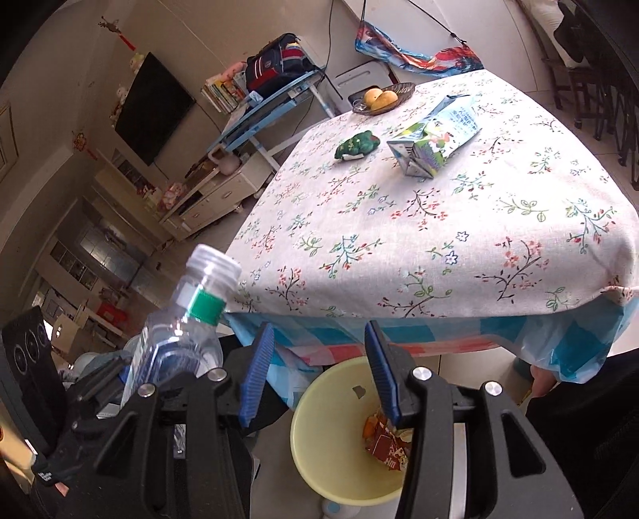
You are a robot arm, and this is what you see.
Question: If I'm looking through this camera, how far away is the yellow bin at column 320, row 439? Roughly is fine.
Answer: 0.33 meters

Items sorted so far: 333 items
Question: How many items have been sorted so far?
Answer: 333 items

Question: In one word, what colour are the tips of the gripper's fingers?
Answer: Blue

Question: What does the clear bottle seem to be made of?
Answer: Transparent plastic

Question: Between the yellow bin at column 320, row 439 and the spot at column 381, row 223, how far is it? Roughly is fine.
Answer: 0.35 meters

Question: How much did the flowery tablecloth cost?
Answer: The photo can't tell me what the tablecloth cost.

